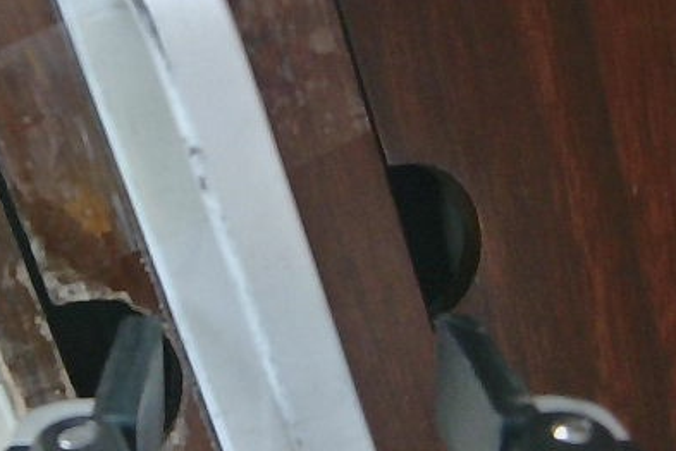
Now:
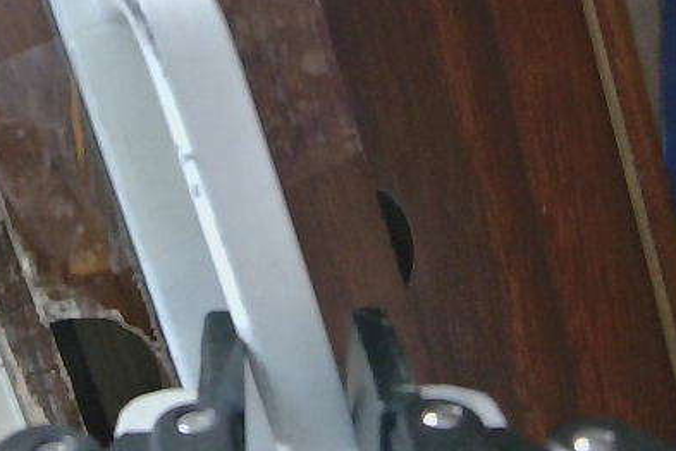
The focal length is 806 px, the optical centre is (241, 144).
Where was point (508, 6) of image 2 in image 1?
out of view
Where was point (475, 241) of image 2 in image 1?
[554, 229]
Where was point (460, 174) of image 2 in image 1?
[537, 150]
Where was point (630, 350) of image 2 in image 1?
out of view
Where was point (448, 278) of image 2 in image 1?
[521, 271]
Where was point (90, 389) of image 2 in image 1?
hidden
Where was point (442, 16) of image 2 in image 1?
out of view
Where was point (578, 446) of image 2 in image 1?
on the gripper
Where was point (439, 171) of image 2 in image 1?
[512, 147]
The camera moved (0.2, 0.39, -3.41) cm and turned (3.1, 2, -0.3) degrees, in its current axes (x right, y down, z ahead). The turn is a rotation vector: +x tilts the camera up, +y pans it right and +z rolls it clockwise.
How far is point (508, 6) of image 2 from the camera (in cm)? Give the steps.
In image 1: out of view, so can't triangulate
Depth by eye: about 23.6 cm
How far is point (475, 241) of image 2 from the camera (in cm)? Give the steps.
In image 1: (554, 229)
Lens distortion: small
Corrected for the turn = (554, 229) rotated by (-3.1, -2, 0.3) degrees = (524, 274)
Parallax in x = 524 - 475 = 49 px
Pixels from centre = 524 - 241 = 283 px
Depth = (focal length * move right - pixels from centre * move ahead) / parallax = (806 * 0.2 - 283 * (-3.41)) / 49 = (161.2 - (-965.03)) / 49 = 1126.23 / 49 = 23.0 cm
